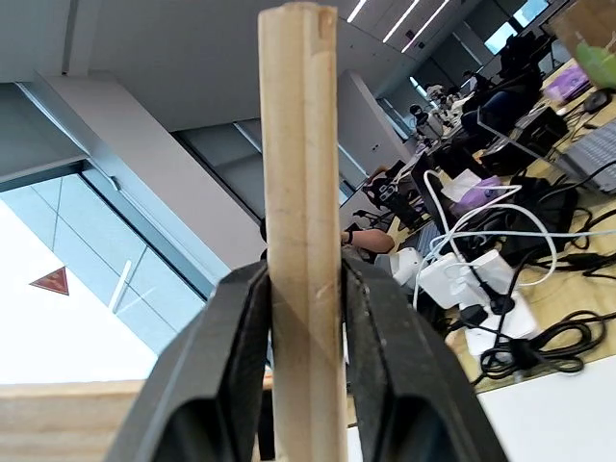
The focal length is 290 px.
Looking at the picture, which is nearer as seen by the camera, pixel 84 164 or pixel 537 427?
pixel 537 427

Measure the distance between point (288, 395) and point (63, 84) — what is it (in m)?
2.435

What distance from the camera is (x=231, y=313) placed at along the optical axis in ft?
0.223

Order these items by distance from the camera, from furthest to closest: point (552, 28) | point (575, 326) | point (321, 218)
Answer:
point (552, 28)
point (575, 326)
point (321, 218)

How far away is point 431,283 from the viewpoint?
0.521 meters

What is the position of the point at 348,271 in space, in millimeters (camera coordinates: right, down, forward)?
(12, 7, 88)

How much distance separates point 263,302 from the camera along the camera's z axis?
84 millimetres

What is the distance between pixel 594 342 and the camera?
306 millimetres

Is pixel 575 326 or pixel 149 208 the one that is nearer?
pixel 575 326

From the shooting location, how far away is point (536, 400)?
0.305m

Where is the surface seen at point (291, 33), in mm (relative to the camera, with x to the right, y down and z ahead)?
(-4, -59, 79)

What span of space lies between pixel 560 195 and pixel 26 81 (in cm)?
253.7

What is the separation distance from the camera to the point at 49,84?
5.520 ft

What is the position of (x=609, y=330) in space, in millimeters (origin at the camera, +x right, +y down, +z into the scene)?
(326, 88, 310)

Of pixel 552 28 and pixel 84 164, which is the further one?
pixel 84 164

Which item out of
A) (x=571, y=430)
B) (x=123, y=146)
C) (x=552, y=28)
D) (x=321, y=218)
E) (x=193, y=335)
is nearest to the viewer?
(x=193, y=335)

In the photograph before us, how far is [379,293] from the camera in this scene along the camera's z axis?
0.247 ft

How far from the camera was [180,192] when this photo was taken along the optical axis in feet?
5.898

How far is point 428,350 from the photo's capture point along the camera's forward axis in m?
0.060

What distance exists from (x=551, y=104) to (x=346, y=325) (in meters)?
1.482

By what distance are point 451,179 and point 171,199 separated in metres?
1.500

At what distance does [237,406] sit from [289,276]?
0.037 m

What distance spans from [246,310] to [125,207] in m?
2.153
